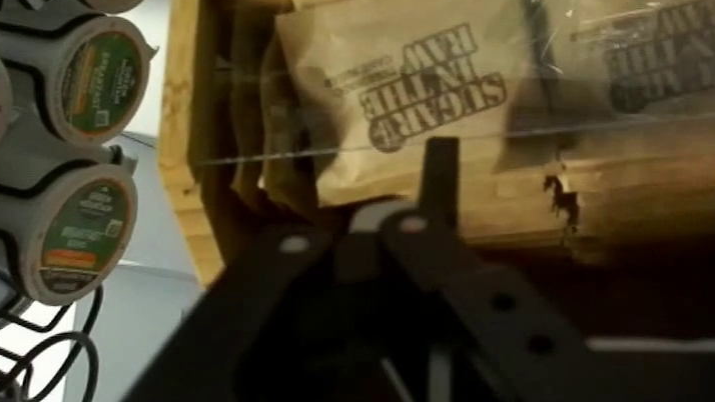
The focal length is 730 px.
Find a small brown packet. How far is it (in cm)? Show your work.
Position in the image: (409, 56)
Endpoints: (303, 111), (534, 63)
Span in pixels = √((534 − 303)² + (111 − 63)²) = 236 px
Actual span ≈ 5.8 cm
Depth = focal length × actual span ÷ span in pixels = 730 × 5.8 ÷ 236 = 17.9 cm
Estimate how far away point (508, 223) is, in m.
0.242
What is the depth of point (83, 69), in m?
0.263
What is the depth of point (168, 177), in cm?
16.1
